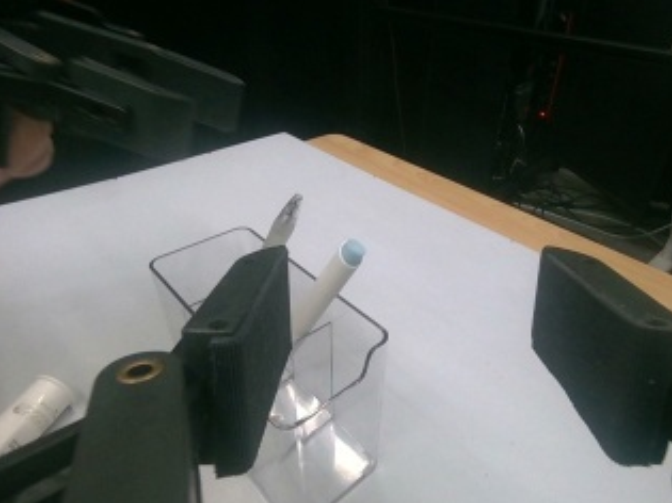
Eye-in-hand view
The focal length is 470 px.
[request] What depth would a depth sensor at the camera report for the holder near x=338, y=420 (millimetres)?
[reply] about 203 mm
[request] What's the distance to point x=346, y=41 from the camera position (millimetres)?
[reply] about 1381 mm
[request] Give me the direct distance from the holder near x=338, y=420 to point x=30, y=79. Give it in millimetres.
[reply] about 171 mm
[request] How far are point x=393, y=276 and point x=346, y=41 from each other (millimetres)?
[reply] about 1167 mm
[request] What's the distance to point x=393, y=276 from the camera position (millimetres)?
[reply] about 412 mm
